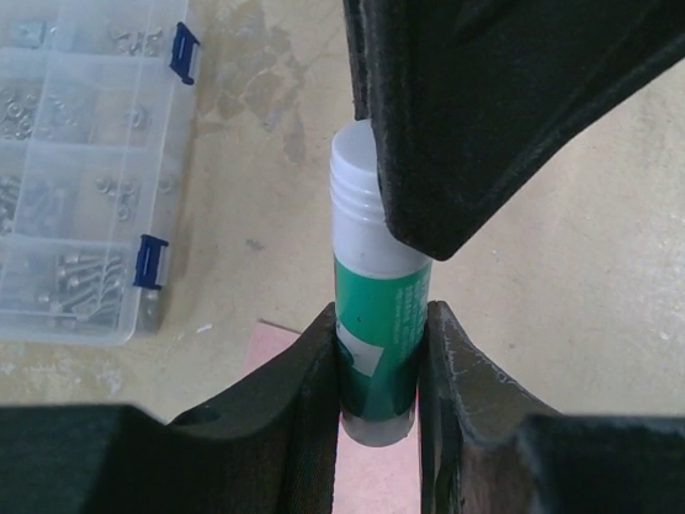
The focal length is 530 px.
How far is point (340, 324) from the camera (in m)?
0.114
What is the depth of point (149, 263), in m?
0.266
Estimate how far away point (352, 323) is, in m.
0.110
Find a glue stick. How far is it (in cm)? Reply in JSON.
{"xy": [380, 268], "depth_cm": 9.9}
